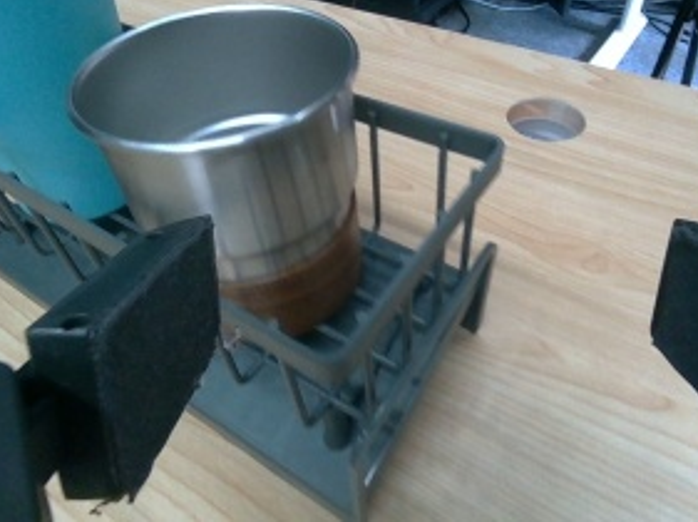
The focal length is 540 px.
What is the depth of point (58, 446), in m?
0.062
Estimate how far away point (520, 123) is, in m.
0.374
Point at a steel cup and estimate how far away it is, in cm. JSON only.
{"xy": [229, 150], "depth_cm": 12.4}
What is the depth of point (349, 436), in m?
0.181
